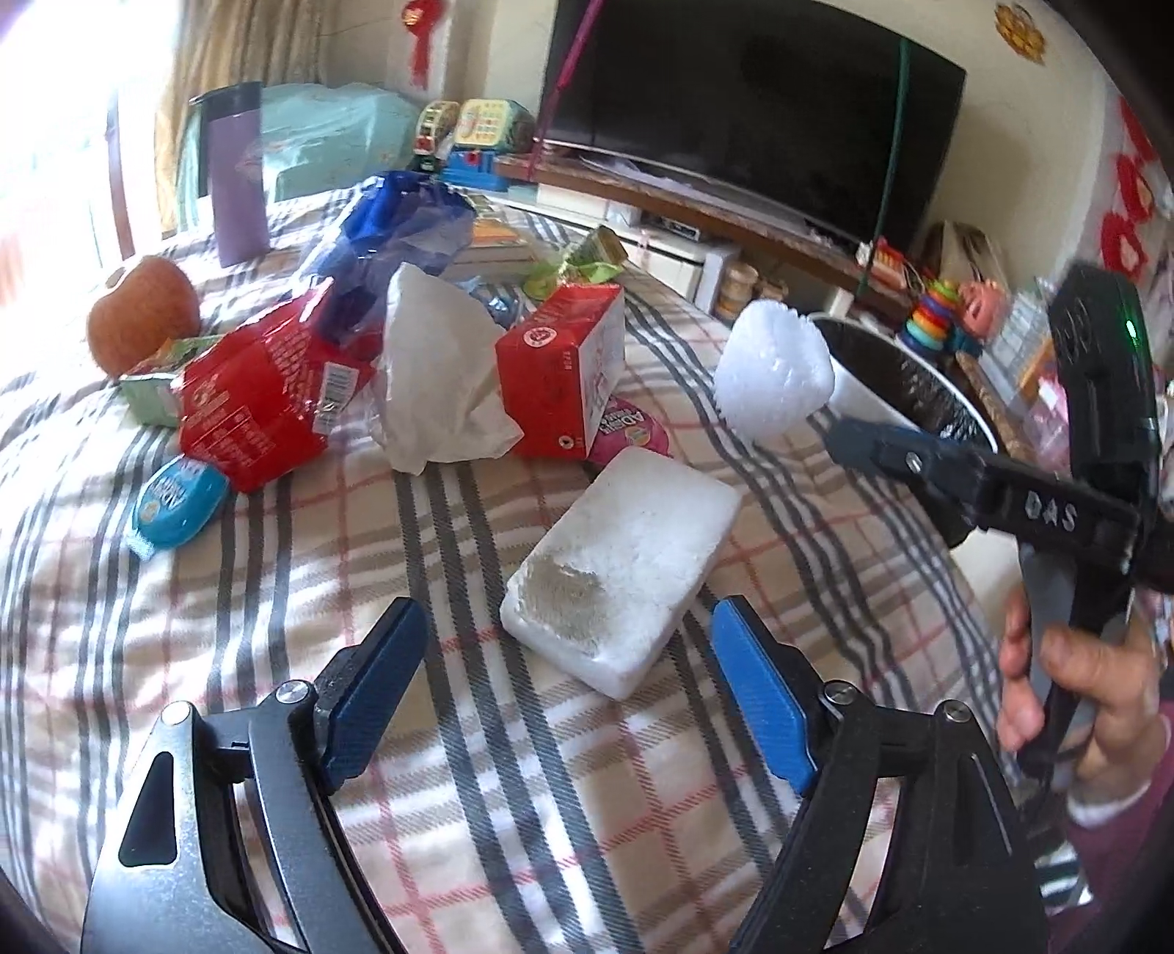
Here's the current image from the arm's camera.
(1) To grasp the white foam block at <605, 588>, what opening width is needed?
Solution: approx. 4.8cm
(2) how far is the white foam block at <605, 588> from the red carton at <560, 362> in real life
Solution: approx. 7.6cm
(3) Say the depth of the red carton at <560, 362>.
Solution: approx. 15.0cm
